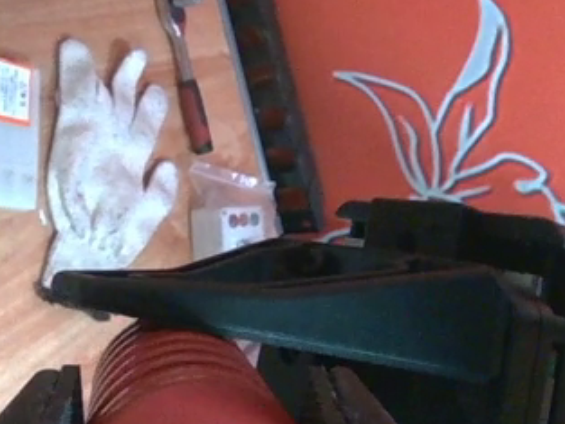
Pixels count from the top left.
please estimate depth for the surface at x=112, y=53 roughly 21.7 inches
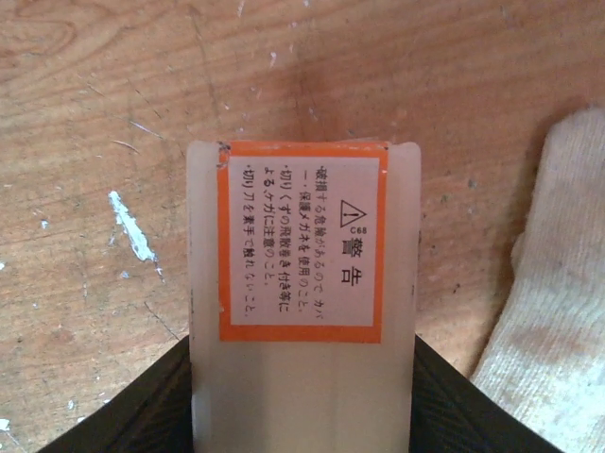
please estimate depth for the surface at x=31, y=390 roughly 5.2 inches
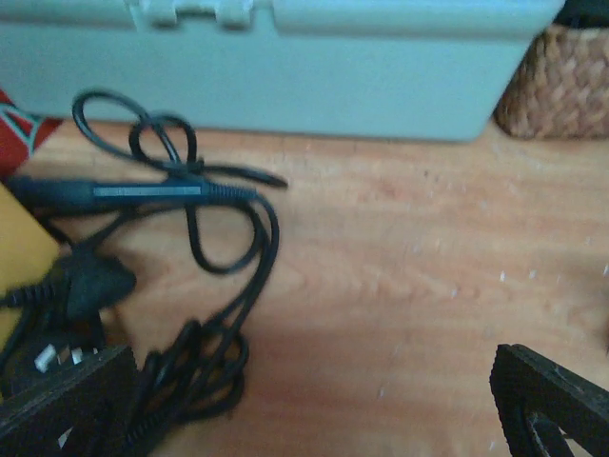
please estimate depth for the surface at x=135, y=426 roughly 6.1 inches
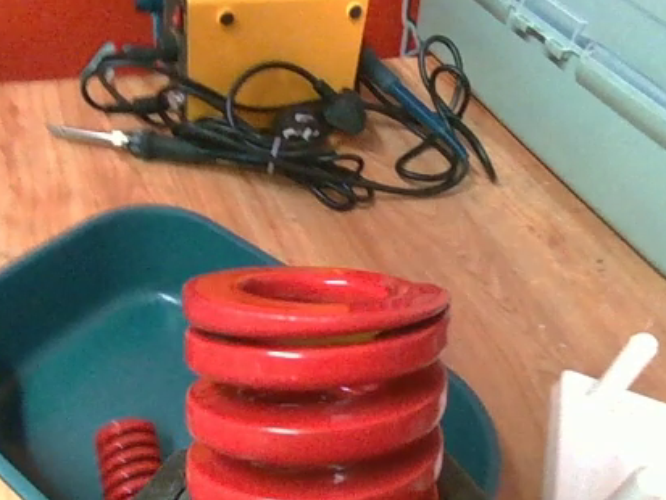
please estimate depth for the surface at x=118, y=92 roughly 21.6 inches
